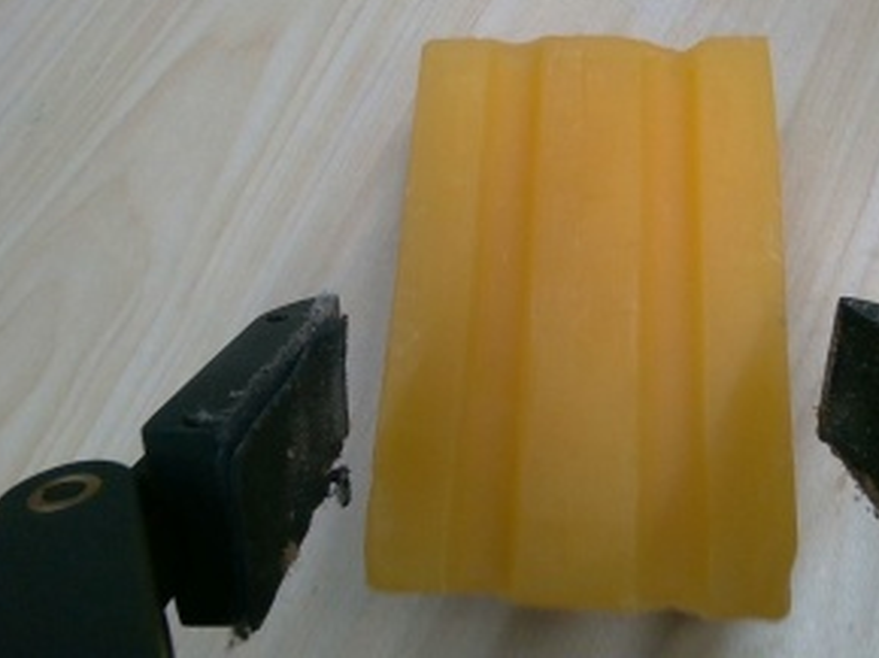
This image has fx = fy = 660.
Question: Please, the length of the ridged orange-yellow block? Round it. Don't use digits.
Answer: four inches

Question: depth from camera for the ridged orange-yellow block
Round it. Don't use digits.
Answer: four inches

Question: What's the ridged orange-yellow block's width? Round it. Don't use digits.
Answer: three inches

